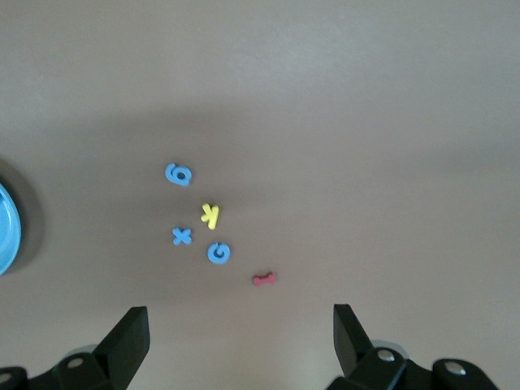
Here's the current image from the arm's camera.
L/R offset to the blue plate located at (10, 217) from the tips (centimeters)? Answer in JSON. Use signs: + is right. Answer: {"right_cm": -32.6}
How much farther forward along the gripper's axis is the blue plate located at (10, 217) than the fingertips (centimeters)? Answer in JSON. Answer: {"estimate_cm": 26.1}
